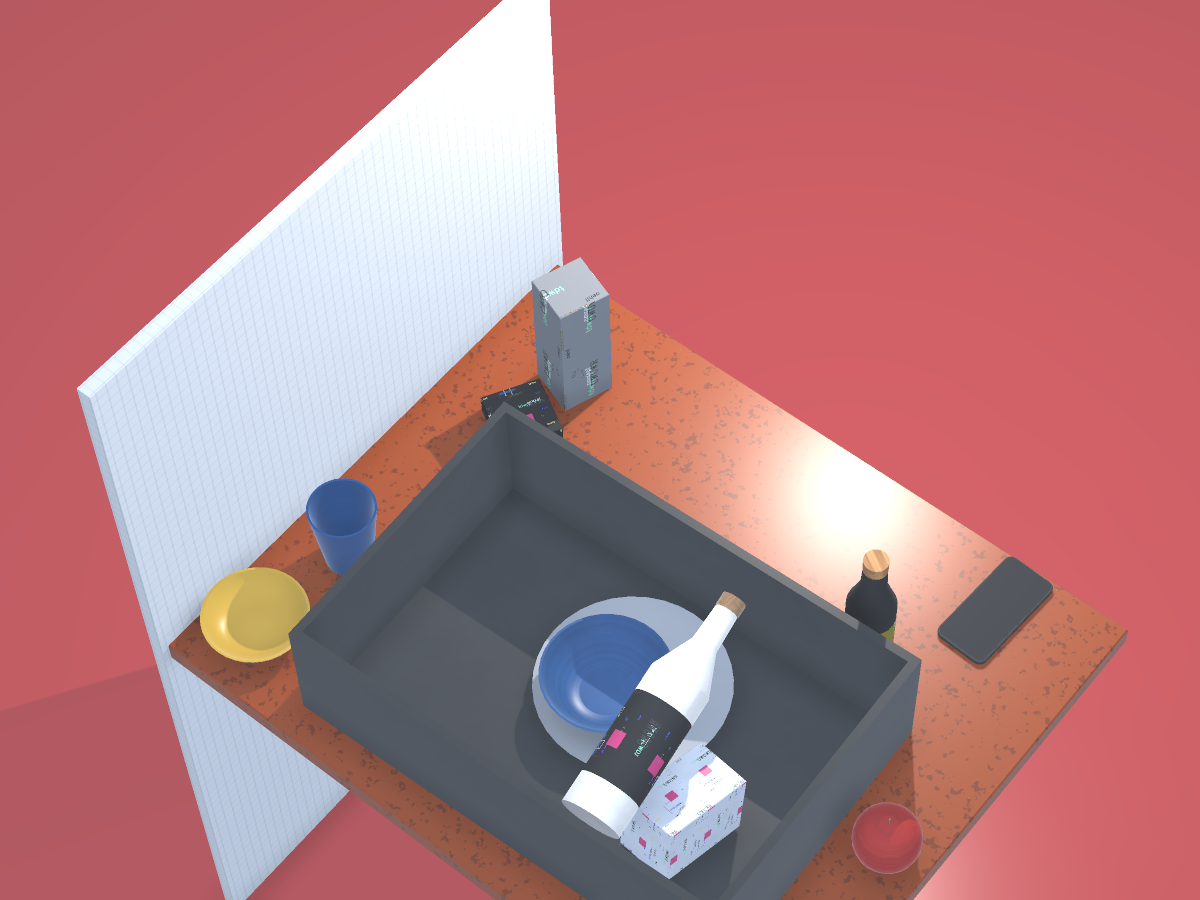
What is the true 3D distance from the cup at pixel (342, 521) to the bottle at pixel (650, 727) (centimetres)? about 56 cm
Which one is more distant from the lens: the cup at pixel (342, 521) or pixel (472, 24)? pixel (472, 24)
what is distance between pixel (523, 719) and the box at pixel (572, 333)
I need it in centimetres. about 48 cm
